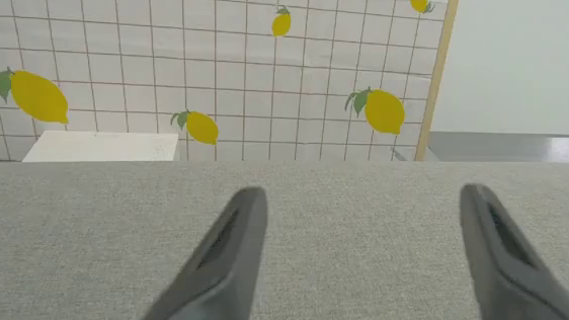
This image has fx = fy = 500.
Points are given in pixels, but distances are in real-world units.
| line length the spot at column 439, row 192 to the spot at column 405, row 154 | 622 mm. |
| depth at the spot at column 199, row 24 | 835 mm. |
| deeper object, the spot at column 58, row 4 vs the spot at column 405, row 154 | The spot at column 405, row 154. |
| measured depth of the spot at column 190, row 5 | 819 mm. |
